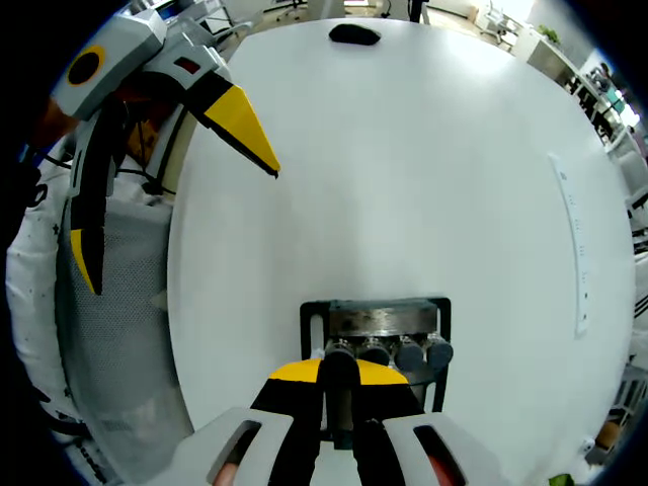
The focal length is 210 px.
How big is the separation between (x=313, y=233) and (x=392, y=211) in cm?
7.7

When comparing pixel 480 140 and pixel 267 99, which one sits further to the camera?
pixel 267 99

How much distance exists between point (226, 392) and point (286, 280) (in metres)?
0.149

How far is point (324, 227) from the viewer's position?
0.197 meters

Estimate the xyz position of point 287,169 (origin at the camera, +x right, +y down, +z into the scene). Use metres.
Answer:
(-0.049, -0.094, 0.208)

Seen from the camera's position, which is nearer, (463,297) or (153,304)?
(463,297)

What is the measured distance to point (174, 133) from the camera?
1102mm

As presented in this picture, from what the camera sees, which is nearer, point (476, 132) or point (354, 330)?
point (354, 330)

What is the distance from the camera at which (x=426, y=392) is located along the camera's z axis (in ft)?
0.545

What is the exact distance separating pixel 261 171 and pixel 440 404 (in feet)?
1.014

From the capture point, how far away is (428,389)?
16.8 centimetres

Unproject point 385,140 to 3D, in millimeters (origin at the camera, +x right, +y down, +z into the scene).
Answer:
(56, -130, 205)

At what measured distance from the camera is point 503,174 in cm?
19.0

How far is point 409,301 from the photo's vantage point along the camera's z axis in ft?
0.523

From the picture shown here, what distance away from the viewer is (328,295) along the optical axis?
0.621ft

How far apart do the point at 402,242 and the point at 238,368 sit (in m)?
0.206

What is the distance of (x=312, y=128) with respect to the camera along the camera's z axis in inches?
8.41
